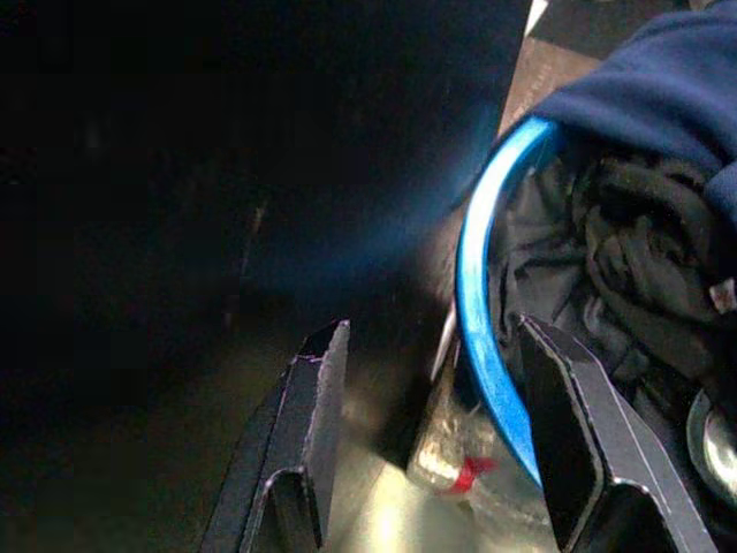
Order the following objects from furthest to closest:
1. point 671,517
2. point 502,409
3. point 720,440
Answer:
point 720,440
point 502,409
point 671,517

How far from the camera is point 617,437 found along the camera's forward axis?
7.1cm

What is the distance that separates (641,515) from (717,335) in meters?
0.228

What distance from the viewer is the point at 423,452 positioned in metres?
0.470

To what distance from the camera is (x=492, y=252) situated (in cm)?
27.7

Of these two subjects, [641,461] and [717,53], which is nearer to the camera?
[641,461]

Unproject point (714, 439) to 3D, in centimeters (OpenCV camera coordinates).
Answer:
(17.7, 8.3, 24.2)

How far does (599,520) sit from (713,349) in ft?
0.740

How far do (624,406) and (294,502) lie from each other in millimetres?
55

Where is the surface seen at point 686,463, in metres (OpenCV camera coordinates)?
(0.166, 0.098, 0.246)

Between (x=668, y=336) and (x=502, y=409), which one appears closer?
(x=502, y=409)

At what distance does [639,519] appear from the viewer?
65 millimetres

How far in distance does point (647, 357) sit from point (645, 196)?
91 mm

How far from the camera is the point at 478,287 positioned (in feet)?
0.738

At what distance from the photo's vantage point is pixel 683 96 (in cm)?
24.5

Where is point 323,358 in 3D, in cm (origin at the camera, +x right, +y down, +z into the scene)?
(-0.9, 1.5, 8.9)

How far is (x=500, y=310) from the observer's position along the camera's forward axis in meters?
0.238

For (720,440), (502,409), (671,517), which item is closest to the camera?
(671,517)

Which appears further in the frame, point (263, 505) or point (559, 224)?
point (559, 224)

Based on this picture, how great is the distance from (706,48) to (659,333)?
157mm

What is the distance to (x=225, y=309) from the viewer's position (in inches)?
4.38

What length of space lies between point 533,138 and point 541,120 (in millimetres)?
15

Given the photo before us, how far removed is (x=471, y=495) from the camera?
1.519ft
